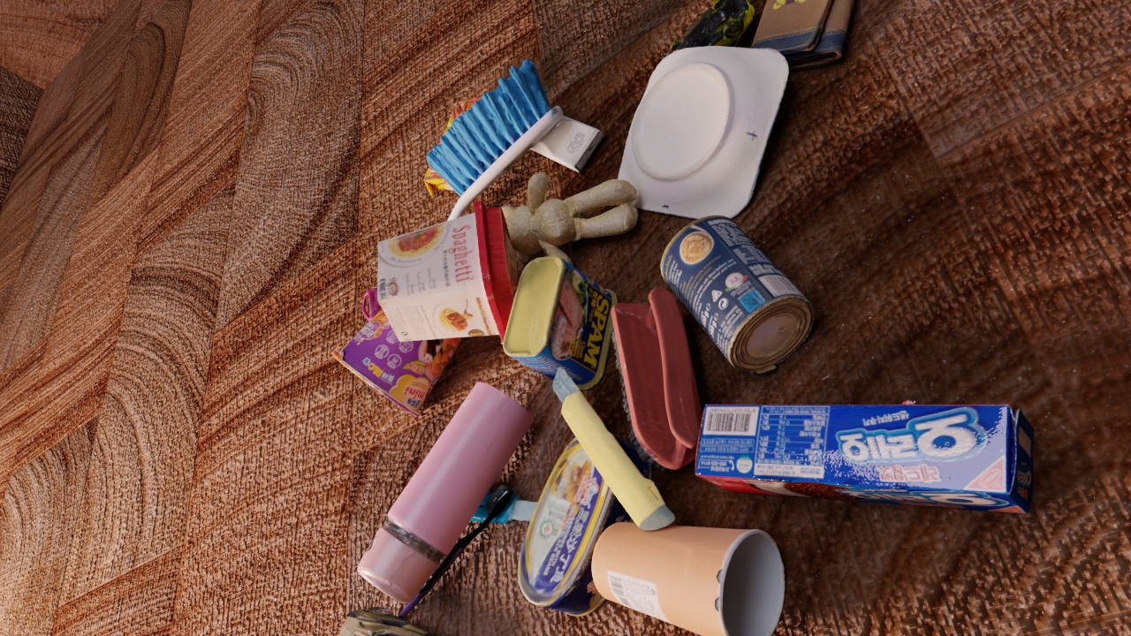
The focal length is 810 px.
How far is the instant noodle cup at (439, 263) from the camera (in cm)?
78.1
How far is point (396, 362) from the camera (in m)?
0.807
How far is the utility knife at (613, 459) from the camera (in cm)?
63.3
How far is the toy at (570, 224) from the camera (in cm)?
80.9
